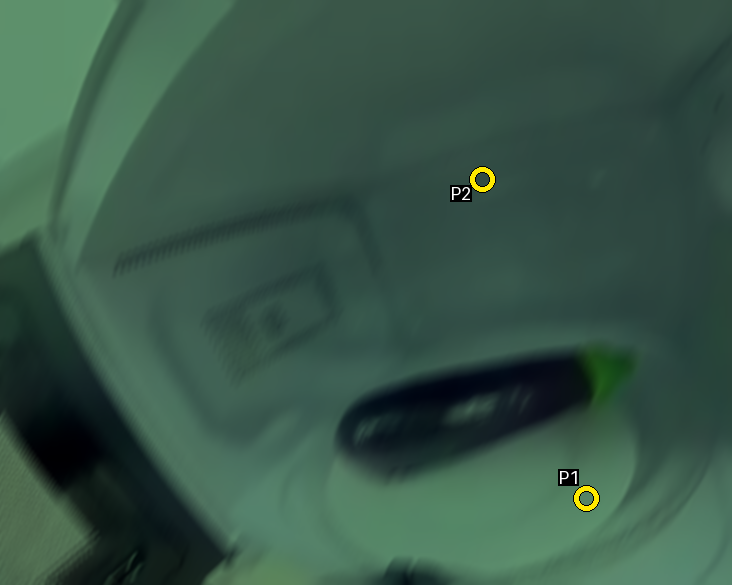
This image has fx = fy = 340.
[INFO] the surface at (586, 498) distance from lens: 121 millimetres
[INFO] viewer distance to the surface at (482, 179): 282 millimetres
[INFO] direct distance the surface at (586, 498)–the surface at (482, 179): 249 millimetres
